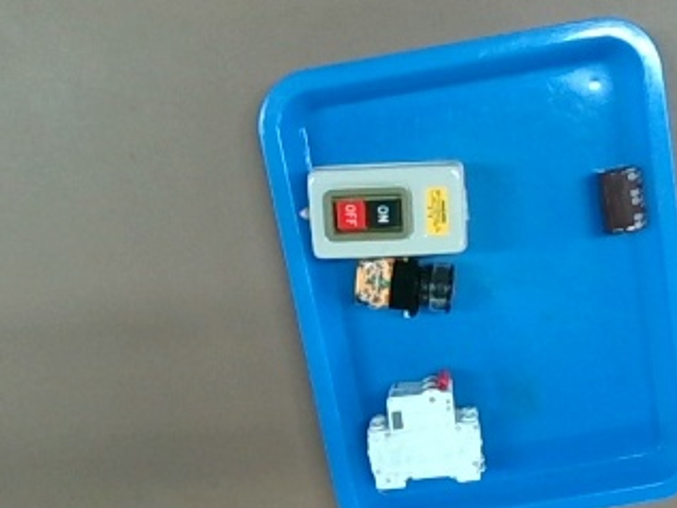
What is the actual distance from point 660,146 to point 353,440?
0.955 feet

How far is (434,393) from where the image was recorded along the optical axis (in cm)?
56.0

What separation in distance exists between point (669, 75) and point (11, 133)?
0.45m

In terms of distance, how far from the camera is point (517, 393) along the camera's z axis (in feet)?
1.93

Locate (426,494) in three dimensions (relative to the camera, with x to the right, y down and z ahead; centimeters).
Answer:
(6.4, 17.7, 59.4)

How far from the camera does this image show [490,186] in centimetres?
57.1

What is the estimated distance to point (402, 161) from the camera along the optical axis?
1.896 feet

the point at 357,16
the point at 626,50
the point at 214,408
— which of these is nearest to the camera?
the point at 626,50

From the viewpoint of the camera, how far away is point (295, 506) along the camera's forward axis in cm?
62.1

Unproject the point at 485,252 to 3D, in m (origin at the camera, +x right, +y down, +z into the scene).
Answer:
(0.104, 0.000, 0.578)

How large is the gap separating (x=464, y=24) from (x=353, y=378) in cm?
25.6

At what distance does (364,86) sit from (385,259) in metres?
0.12

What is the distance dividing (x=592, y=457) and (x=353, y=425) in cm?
17.9

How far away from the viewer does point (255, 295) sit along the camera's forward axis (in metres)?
0.60

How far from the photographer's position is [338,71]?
0.55 m

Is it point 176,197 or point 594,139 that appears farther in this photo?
point 176,197

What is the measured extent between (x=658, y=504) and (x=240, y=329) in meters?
0.34

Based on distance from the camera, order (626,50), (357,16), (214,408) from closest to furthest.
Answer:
1. (626,50)
2. (357,16)
3. (214,408)

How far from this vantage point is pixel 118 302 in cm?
61.6

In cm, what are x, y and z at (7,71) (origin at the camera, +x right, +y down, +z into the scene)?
(-22.1, -12.2, 60.4)

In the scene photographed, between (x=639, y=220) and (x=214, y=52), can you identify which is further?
(x=214, y=52)

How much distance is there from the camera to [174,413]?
62.3 cm

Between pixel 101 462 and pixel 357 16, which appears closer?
pixel 357 16
